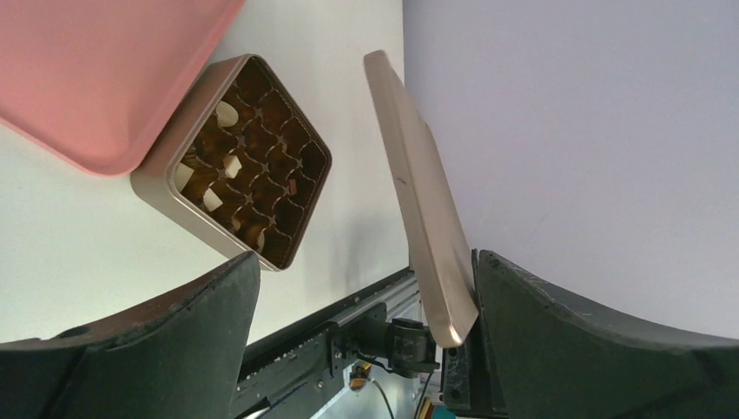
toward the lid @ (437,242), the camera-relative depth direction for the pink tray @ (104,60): closer
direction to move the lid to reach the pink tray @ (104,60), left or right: left
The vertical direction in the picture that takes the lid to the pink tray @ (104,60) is up.
